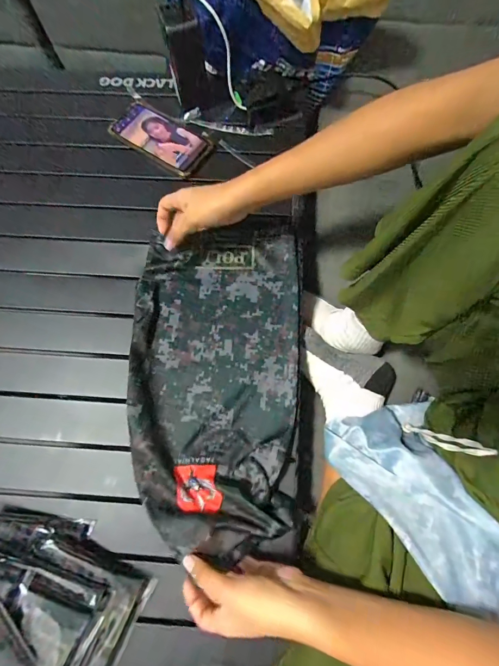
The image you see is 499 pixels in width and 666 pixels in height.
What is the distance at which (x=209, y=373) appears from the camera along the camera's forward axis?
0.456 m

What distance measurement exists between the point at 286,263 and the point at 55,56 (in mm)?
950

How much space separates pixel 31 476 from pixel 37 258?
12.16 inches

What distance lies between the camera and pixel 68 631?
335 mm

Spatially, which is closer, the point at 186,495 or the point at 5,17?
the point at 186,495

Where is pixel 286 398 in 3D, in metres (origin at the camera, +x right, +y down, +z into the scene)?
(0.049, 0.085, 0.444)

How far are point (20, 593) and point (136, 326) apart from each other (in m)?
0.303

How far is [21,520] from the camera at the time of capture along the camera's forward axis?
0.378 metres

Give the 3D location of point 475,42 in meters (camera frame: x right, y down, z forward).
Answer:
(0.494, -0.636, 0.744)

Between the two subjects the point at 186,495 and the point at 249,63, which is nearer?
the point at 186,495

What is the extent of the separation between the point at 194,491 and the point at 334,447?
7.16 inches

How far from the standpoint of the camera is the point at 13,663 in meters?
0.316

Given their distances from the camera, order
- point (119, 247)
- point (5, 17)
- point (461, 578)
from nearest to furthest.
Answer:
point (461, 578), point (119, 247), point (5, 17)

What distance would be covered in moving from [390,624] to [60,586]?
0.323m

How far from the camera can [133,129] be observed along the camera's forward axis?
558 millimetres

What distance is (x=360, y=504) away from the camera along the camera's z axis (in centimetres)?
39.8

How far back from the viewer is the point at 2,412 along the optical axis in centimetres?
44.5

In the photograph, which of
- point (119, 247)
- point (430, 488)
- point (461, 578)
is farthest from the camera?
point (119, 247)

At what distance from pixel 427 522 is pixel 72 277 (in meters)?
0.556

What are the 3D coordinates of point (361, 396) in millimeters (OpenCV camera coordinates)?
(160, 91, 488)

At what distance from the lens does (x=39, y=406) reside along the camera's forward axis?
1.464 feet

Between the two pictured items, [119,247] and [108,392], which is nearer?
[108,392]

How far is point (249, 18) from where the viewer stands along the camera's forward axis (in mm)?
527
